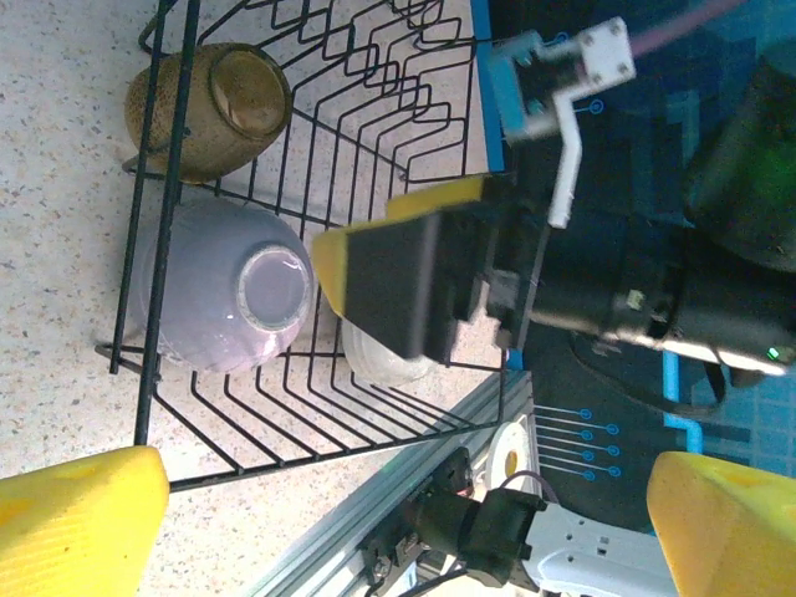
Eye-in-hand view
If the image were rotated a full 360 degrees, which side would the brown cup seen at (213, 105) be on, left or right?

Left.

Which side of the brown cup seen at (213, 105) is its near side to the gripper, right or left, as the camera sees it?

Right.

